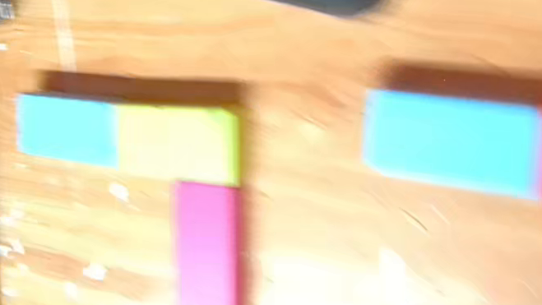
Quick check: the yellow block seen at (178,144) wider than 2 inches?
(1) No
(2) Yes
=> (1) No
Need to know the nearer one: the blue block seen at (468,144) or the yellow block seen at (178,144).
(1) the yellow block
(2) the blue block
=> (2) the blue block
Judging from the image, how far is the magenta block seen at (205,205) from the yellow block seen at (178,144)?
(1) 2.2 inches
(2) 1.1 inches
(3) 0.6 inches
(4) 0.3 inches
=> (2) 1.1 inches
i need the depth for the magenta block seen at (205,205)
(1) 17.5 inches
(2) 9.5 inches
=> (2) 9.5 inches
